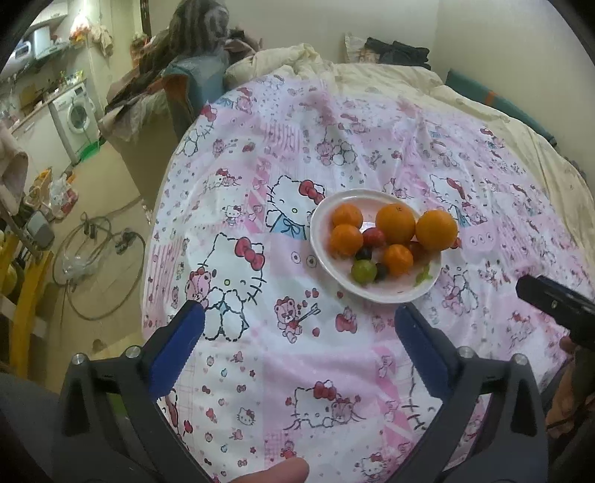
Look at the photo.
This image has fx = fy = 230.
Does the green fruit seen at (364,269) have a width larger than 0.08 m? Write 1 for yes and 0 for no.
0

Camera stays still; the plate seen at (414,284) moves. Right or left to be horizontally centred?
left

